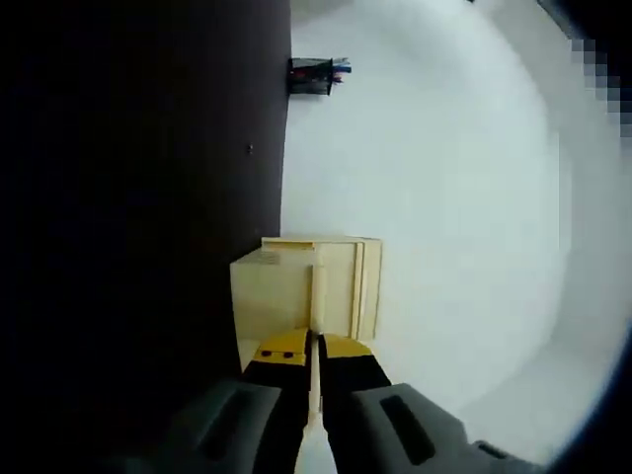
Query: I'm wondering how far the spot at pixel (262, 205) is from the spot at pixel (430, 85). [millimeters] Roughly is fine. Format: JSON
Result: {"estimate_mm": 516}
Query: what's the gap in depth from the spot at pixel (262, 205) to the spot at pixel (416, 377)
[millimeters] Roughly is fine. Format: JSON
Result: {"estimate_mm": 166}
Query: Check which of the spot at pixel (227, 287) and the spot at pixel (430, 85) is farther from the camera. Format: JSON
Result: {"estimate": "spot at pixel (430, 85)"}
Query: Camera distance of the spot at pixel (412, 339) in millimeters? Roughly is fine. Format: JSON
Result: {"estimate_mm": 379}
Query: What's the z-distance of the spot at pixel (454, 273) from the camera in millimeters? Roughly is fine. Format: JSON
Result: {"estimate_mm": 382}
Query: Camera-to-spot at pixel (437, 187) range in millimeters? Roughly is fine. Format: JSON
Result: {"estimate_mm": 375}
Query: Can you estimate how far the spot at pixel (227, 287) is from the spot at pixel (416, 377) in millimeters? Roughly is fine. Format: JSON
Result: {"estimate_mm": 505}
